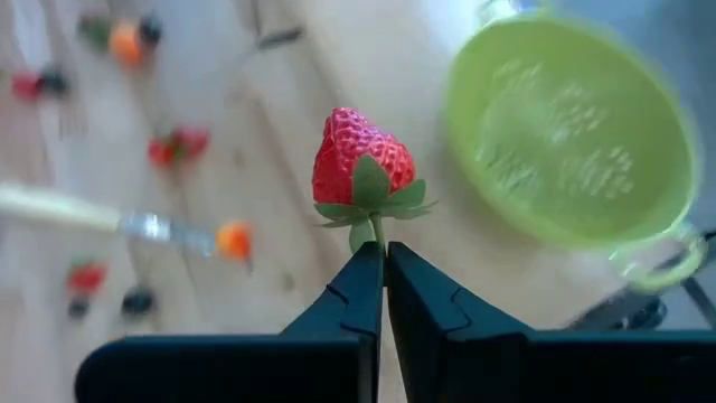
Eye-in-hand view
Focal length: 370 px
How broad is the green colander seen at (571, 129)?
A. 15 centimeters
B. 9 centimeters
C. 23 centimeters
A. 15 centimeters
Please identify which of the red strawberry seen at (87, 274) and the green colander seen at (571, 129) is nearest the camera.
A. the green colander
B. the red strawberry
A. the green colander
